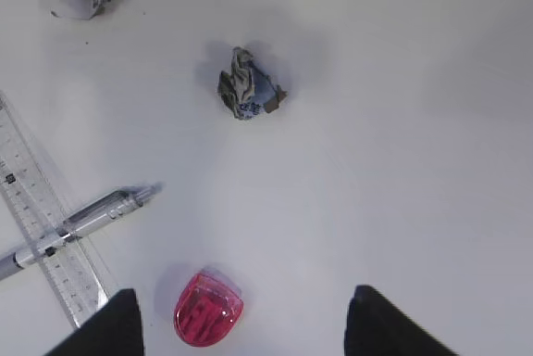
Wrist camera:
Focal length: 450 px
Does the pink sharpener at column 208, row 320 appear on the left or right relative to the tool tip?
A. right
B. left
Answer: B.
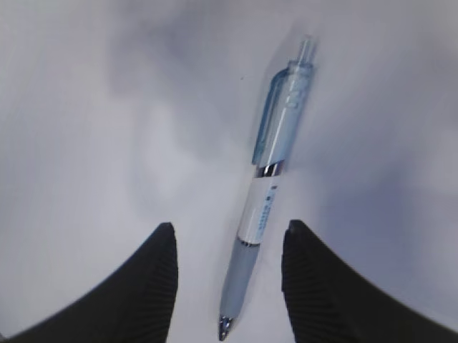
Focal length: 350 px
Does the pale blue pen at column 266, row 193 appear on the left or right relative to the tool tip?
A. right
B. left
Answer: A.
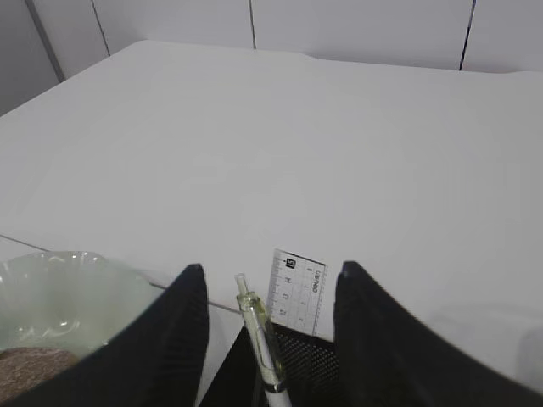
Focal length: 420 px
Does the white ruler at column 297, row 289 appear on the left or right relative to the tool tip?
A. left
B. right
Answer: B.
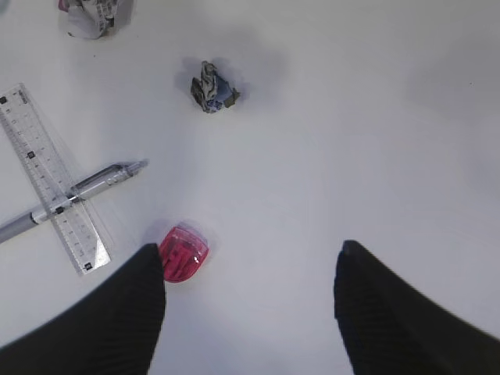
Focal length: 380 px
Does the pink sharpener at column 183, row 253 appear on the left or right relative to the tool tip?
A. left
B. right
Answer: A.
